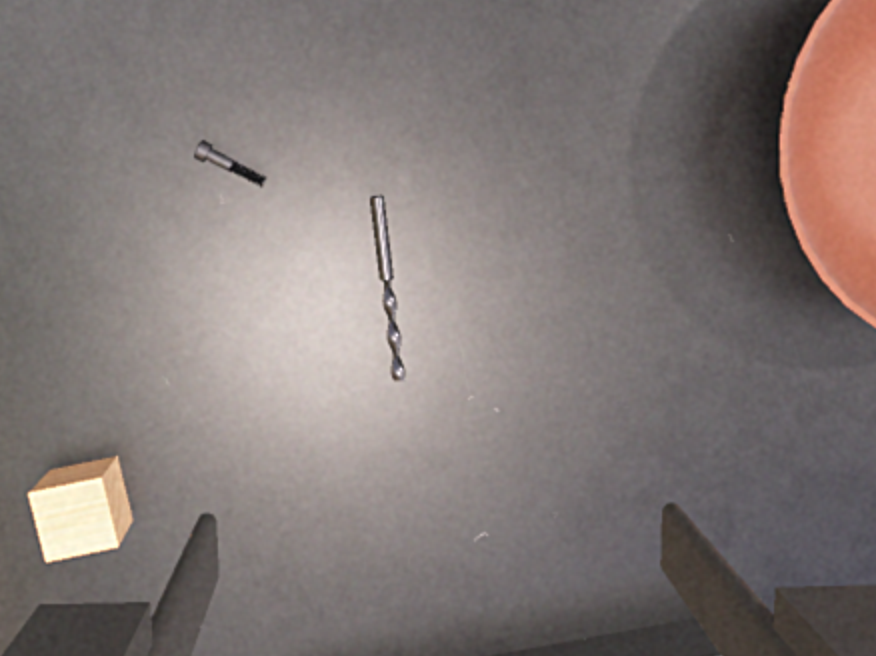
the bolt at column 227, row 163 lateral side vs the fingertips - Left.
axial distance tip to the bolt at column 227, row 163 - 29 cm.
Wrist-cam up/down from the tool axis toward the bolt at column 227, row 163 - Up.
